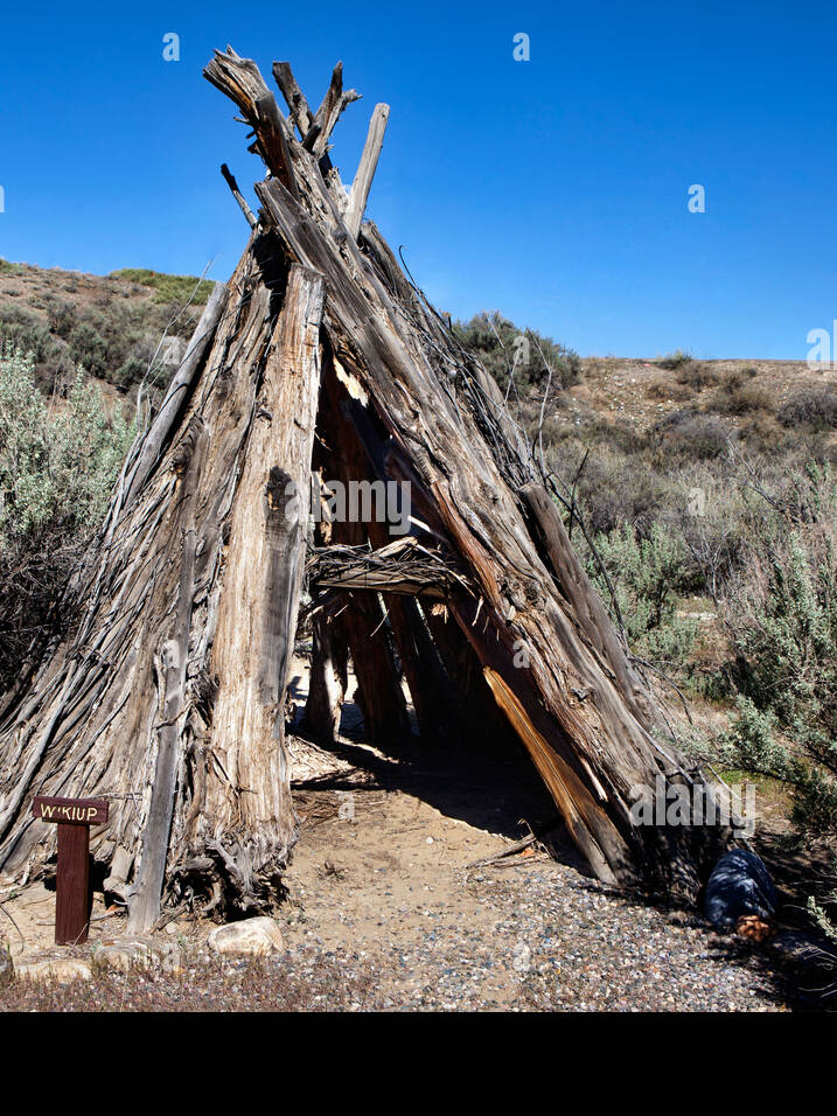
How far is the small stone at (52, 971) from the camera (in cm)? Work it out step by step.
Opposite edges: (13, 971), (92, 971)
Physical size ~ 34.6 cm
Apparent size = 92 - 13 = 79 px
Focal length ~ 870 px
Distance from the camera = focal length * physical size / apparent size = 870 * 34.6 / 79 = 381.0 cm
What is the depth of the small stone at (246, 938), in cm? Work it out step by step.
Opposite edges: (207, 939), (284, 940)
Physical size ~ 37.6 cm
Apparent size = sqrt((284 - 207)**2 + (940 - 939)**2) = 77 px
Distance from the camera = focal length * physical size / apparent size = 870 * 37.6 / 77 = 424.8 cm
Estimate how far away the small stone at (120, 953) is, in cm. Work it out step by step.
Opposite edges: (91, 958), (156, 952)
Physical size ~ 29.7 cm
Apparent size = sqrt((156 - 91)**2 + (958 - 952)**2) = 65 px
Distance from the camera = focal length * physical size / apparent size = 870 * 29.7 / 65 = 397.5 cm
